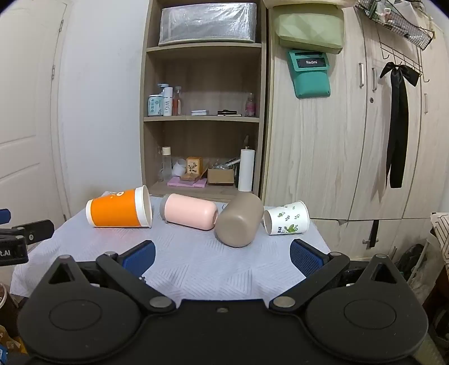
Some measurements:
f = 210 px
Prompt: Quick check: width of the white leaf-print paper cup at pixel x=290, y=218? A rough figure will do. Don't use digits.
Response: six centimetres

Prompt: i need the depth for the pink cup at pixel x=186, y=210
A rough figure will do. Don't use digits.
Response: forty-two centimetres

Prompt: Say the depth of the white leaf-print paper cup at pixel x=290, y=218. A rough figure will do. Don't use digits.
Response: forty centimetres

